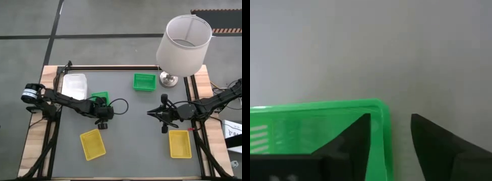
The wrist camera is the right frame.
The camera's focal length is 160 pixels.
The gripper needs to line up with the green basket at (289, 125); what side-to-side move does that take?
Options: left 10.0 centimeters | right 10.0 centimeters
left 10.0 centimeters
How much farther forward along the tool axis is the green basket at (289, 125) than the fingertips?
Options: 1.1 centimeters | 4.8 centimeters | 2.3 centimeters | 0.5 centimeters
4.8 centimeters
